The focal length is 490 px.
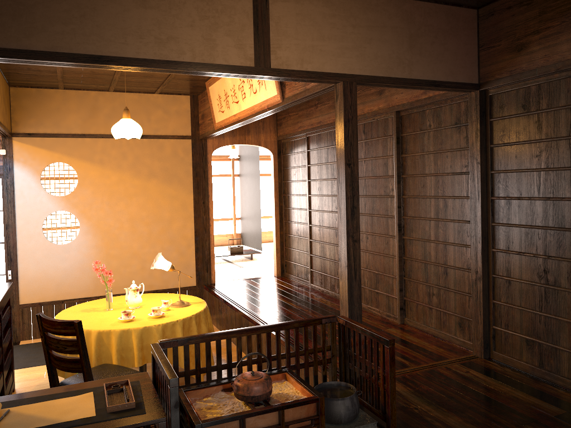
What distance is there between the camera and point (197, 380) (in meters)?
2.80

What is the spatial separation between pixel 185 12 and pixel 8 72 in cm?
336

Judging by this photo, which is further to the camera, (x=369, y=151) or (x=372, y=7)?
(x=369, y=151)

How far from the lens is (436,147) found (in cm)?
420

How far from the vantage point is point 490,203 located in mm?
3656

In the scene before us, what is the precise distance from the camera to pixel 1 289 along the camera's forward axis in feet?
13.6

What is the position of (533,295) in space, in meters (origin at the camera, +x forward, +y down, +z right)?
(3.36, 0.65, 1.69)

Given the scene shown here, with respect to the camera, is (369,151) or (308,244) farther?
(308,244)

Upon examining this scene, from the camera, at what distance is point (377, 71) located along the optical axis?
10.8ft

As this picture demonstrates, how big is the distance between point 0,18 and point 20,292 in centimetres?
440

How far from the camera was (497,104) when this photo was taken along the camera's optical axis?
3.59 m

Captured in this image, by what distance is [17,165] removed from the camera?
5.89 meters

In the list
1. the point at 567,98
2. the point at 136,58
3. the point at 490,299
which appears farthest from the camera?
the point at 490,299

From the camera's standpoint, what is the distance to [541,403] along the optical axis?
9.65 ft

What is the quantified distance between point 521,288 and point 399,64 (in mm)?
1774

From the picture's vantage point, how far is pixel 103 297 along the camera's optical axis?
6.29 m

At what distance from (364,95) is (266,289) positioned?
2.81 m

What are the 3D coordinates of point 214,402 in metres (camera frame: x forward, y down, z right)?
(2.48, 1.02, -0.36)

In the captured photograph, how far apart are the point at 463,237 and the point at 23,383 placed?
4168mm

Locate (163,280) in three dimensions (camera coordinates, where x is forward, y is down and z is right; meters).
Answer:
(6.60, 1.08, -1.63)

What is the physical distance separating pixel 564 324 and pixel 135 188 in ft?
16.6

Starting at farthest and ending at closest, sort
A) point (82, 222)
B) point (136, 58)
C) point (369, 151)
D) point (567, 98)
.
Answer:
point (82, 222) → point (369, 151) → point (567, 98) → point (136, 58)

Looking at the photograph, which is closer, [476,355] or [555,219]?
[555,219]
